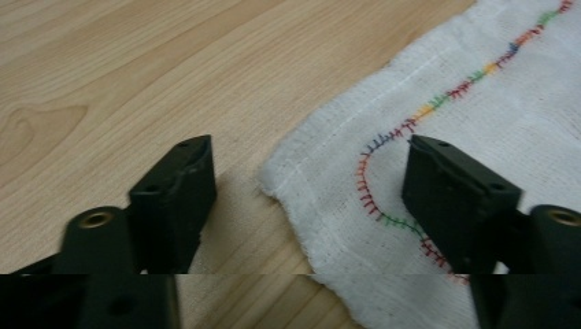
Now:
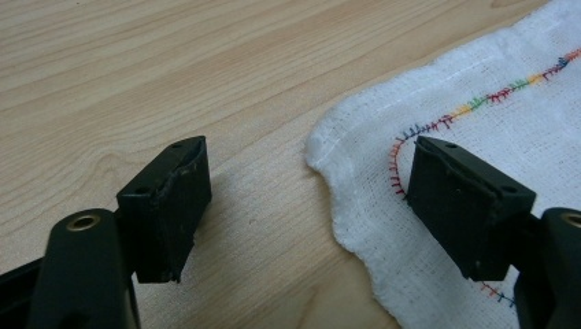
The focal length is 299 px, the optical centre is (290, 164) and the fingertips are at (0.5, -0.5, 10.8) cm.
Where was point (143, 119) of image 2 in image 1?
[49, 74]
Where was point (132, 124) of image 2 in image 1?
[39, 79]
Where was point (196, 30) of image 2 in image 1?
out of view
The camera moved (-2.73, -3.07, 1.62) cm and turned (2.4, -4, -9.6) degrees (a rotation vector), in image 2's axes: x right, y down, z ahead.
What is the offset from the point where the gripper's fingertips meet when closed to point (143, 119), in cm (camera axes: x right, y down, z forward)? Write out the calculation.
In image 1: (49, 74)
Lens distortion: small
Without the rotation = (49, 74) rotated by (-2.4, 4, 9.6) degrees = (100, 57)
Shift in y = 57 − 119 = -62 px
Pixels from centre = 57 − 164 = -107 px
Depth = (focal length × move down − pixels from centre × move ahead) / shift = (299 × (-3.07) − (-107) × 1.62) / (-62) = (-917.93 − (-173.34)) / (-62) = -744.59 / (-62) = 12.0 cm
Right of the camera = (x − centre x) × depth / focal length = (143 − 290) × 12.0 / 299 = -5.9 cm
Down from the camera = (y − centre y) × depth / focal length = (119 − 164) × 12.0 / 299 = -1.8 cm
From the fingertips = (right, down, depth) − fingertips = (-5.9, -1.8, 12.0) − (0.5, -0.5, 10.8) = (-6.4, -1.3, 1.2) cm
Is that point where the fingertips would close? no
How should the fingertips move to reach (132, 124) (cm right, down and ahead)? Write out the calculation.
In image 1: (39, 79)
Lens distortion: small
Without the rotation = (39, 79) rotated by (-2.4, 4, 9.6) degrees = (91, 60)
Shift in y = 60 − 124 = -64 px
Pixels from centre = 60 − 164 = -104 px
Depth = (focal length × move down − pixels from centre × move ahead) / shift = (299 × (-3.07) − (-104) × 1.62) / (-64) = (-917.93 − (-168.48)) / (-64) = -749.45 / (-64) = 11.7 cm
Right of the camera = (x − centre x) × depth / focal length = (132 − 290) × 11.7 / 299 = -6.2 cm
Down from the camera = (y − centre y) × depth / focal length = (124 − 164) × 11.7 / 299 = -1.6 cm
From the fingertips = (right, down, depth) − fingertips = (-6.2, -1.6, 11.7) − (0.5, -0.5, 10.8) = (-6.7, -1.1, 0.9) cm
Is that point where the fingertips would close? no
